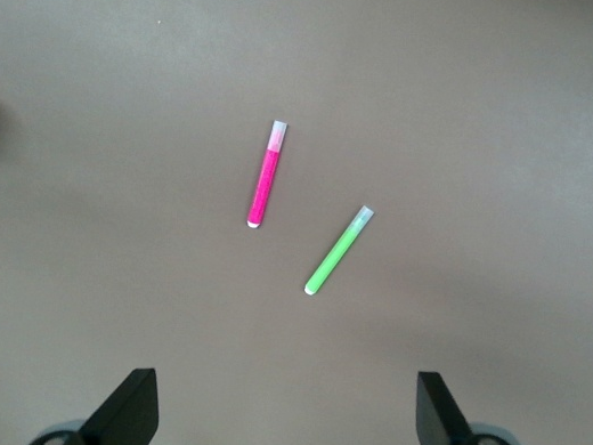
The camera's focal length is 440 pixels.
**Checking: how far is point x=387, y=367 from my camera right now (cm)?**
about 57.9 centimeters

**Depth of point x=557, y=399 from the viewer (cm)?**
about 56.7 centimeters

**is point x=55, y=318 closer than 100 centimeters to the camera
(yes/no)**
yes

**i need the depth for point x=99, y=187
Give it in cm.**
about 56.7 centimeters

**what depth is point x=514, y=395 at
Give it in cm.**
about 57.1 centimeters

